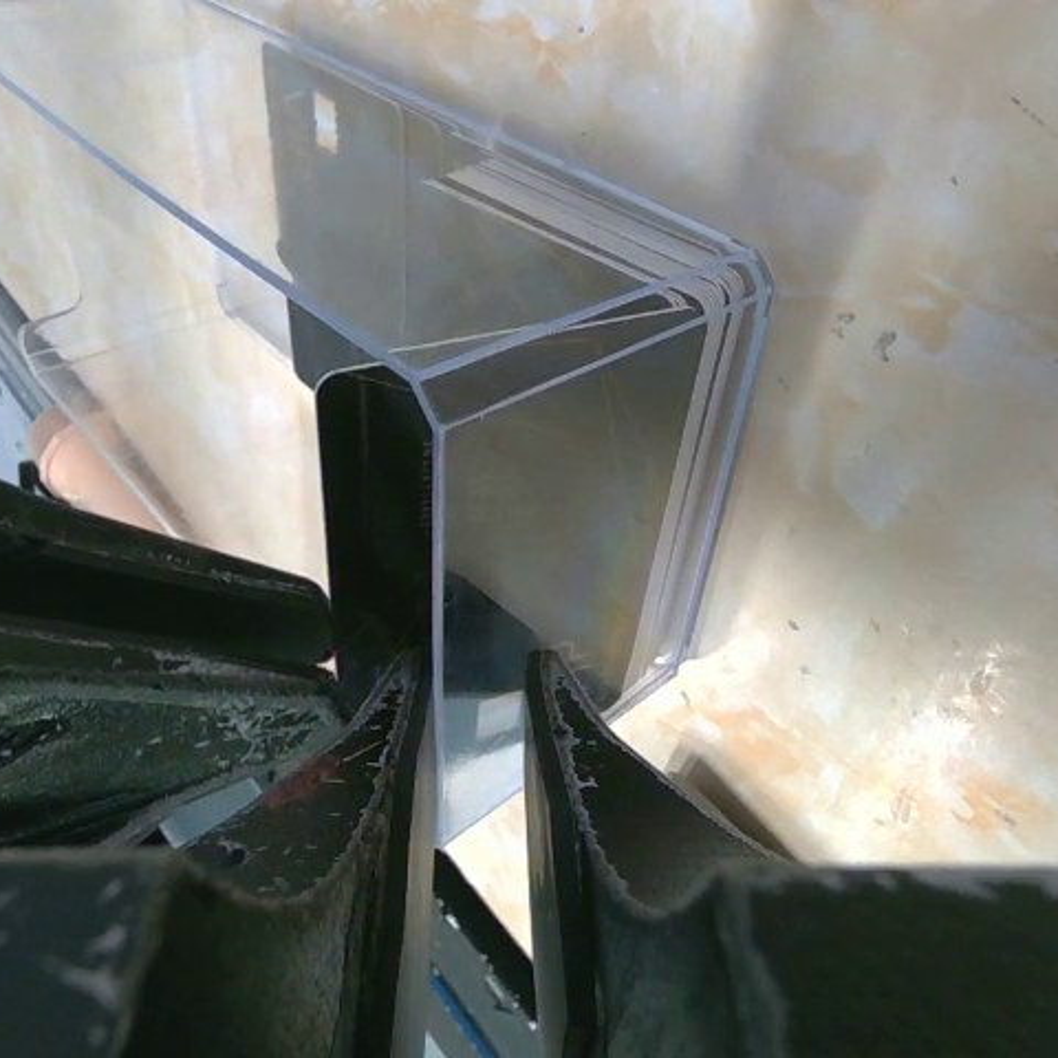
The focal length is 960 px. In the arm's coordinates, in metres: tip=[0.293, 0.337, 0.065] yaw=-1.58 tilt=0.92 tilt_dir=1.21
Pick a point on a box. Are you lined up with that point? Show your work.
Box: pixel (503, 243)
Spot straight below the gripper: (599, 606)
Offset right in the picture ≈ -0.046 m
Offset up in the picture ≈ 0.047 m
Picture right, in the arm's axes = (cos(yaw), sin(yaw)) = (cos(-1.58), sin(-1.58)) = (-0.009, -1.000)
Picture up, in the arm's axes = (-sin(yaw), cos(yaw)) = (1.000, -0.009)
Move = offset right × picture right + offset up × picture up = -0.046 × (-0.009, -1.000) + 0.047 × (1.000, -0.009) = (0.047, 0.046) m
Goal = tip + move = (0.293, 0.337) + (0.047, 0.046) = (0.340, 0.383) m
Length of the move = √(0.047² + 0.046²) = 0.066 m
Lined up (within 0.02 m)? 0.066 ≥ 0.02, so no
